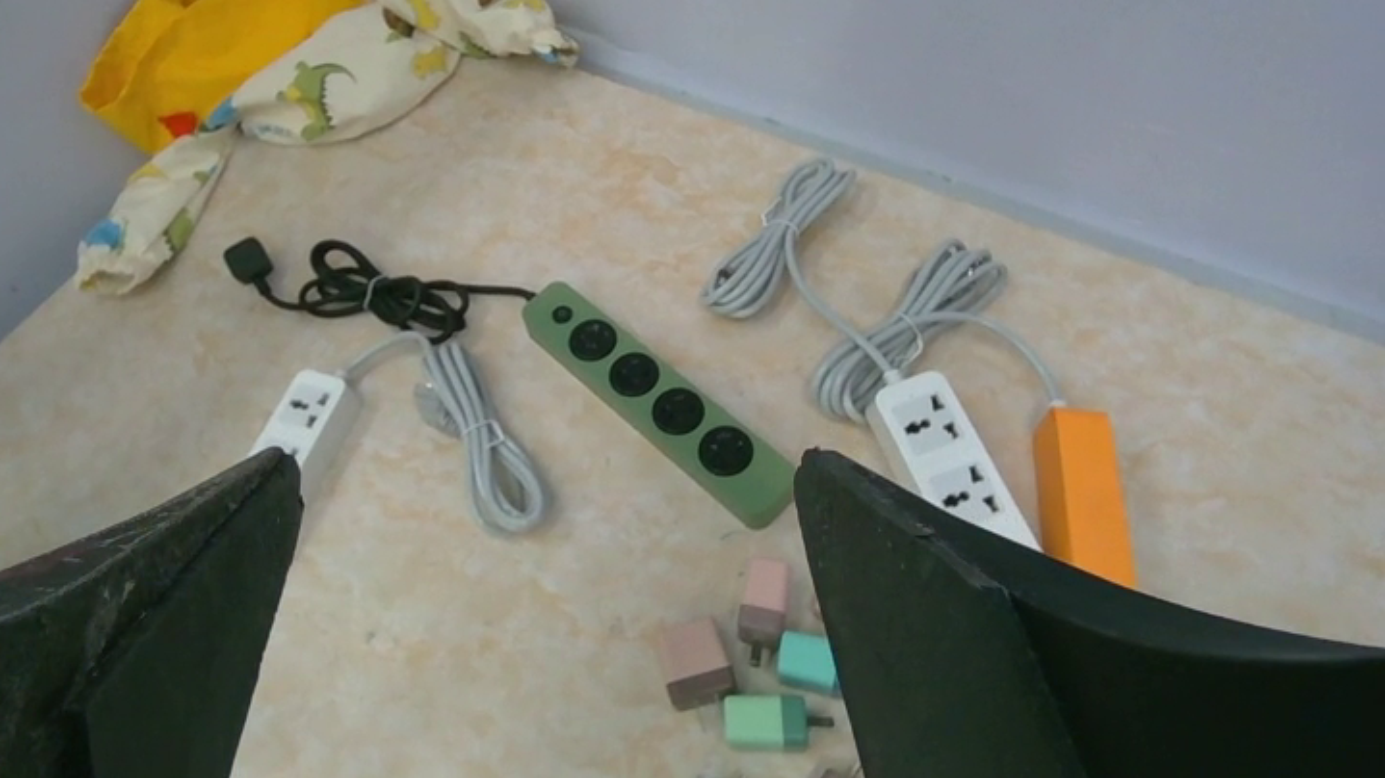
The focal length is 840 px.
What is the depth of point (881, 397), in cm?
53.6
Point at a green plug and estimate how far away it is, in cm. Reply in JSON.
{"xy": [765, 721], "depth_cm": 46.5}
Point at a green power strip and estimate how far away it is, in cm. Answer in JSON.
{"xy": [715, 449], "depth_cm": 57.1}
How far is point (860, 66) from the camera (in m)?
0.681
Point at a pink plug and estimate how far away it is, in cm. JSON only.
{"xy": [759, 622], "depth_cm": 49.5}
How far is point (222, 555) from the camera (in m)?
0.112
